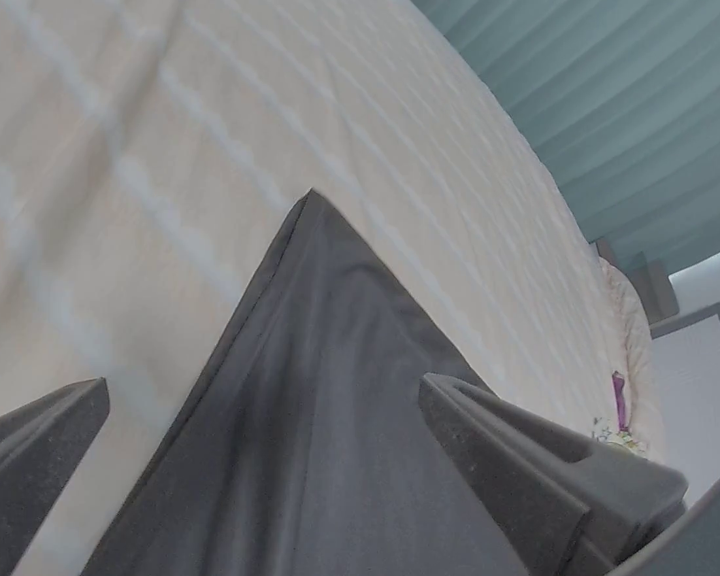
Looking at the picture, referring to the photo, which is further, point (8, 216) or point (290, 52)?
point (290, 52)

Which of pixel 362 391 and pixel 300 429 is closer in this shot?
pixel 300 429

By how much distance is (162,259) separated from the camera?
6.25 inches

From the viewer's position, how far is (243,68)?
0.794ft

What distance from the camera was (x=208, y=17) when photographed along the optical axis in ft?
0.759

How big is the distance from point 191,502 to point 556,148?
1671 millimetres

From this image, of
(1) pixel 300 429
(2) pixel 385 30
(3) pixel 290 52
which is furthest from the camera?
(2) pixel 385 30

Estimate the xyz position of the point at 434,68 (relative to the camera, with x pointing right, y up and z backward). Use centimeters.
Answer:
(18.4, 45.1, -64.3)

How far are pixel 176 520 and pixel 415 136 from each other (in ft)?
1.488

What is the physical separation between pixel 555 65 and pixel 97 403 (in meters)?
1.601

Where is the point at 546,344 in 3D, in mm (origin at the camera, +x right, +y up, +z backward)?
(290, -94, -526)

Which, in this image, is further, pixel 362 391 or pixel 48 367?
pixel 362 391

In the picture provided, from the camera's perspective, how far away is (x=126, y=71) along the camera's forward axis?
6.28 inches

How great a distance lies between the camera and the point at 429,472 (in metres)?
0.256

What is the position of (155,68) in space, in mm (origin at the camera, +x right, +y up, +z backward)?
(-139, 153, -176)

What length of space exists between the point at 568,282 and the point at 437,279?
58.4 centimetres

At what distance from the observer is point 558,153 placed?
1362mm

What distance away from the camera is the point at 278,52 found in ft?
0.934

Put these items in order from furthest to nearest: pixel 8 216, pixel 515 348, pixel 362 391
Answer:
pixel 515 348, pixel 362 391, pixel 8 216

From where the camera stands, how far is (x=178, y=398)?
0.491 feet

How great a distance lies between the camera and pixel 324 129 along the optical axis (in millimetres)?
292

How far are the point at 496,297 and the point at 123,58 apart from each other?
46.3cm

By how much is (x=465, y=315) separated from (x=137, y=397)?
0.311 meters
